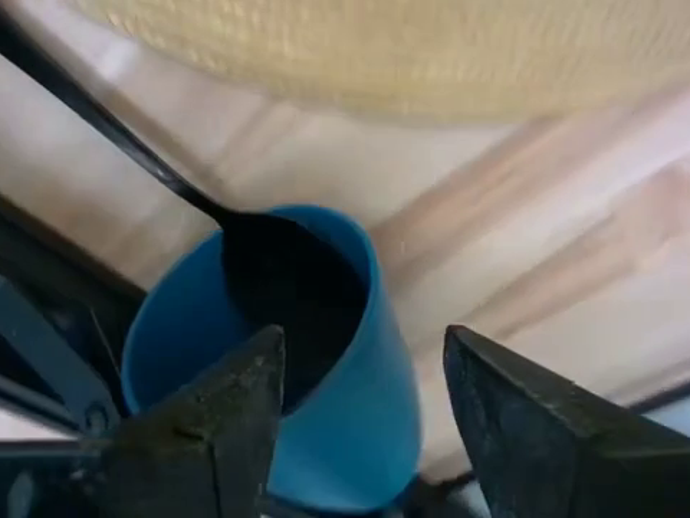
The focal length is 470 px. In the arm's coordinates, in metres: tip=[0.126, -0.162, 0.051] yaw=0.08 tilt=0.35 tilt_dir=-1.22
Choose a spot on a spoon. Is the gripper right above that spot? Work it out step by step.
Spoon: pixel (295, 287)
Going straight down, the gripper lands at: (339, 223)
Offset right in the image ≈ -0.015 m
Offset up in the image ≈ -0.020 m
Image right, in the arm's axes = (cos(yaw), sin(yaw)) = (cos(0.08), sin(0.08)) = (0.997, 0.080)
Image up, in the arm's axes = (-sin(yaw), cos(yaw)) = (-0.080, 0.997)
Move = offset right * image right + offset up * image up = -0.015 * (0.997, 0.080) + (-0.020) * (-0.080, 0.997) = (-0.013, -0.021) m
Goal = tip + move = (0.126, -0.162) + (-0.013, -0.021) = (0.113, -0.183) m
Length of the move = sqrt((-0.013)^2 + (-0.021)^2) = 0.025 m
Lined up (within 0.02 m)? 0.025 >= 0.02, so no
